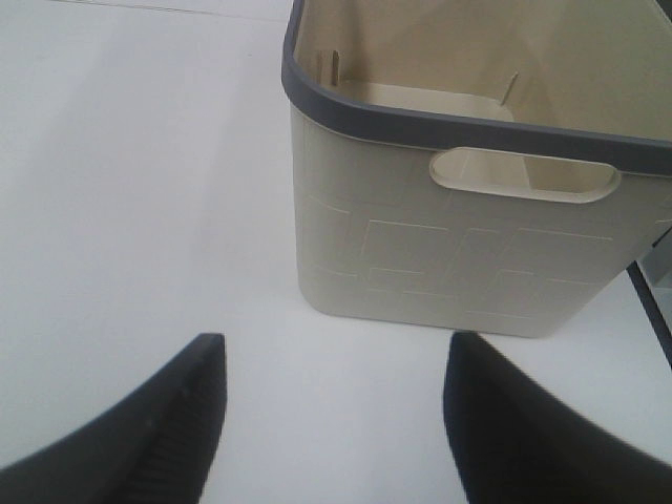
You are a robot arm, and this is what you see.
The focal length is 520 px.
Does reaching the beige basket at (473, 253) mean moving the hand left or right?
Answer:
right
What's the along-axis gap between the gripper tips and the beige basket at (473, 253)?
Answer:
roughly 19.5 cm
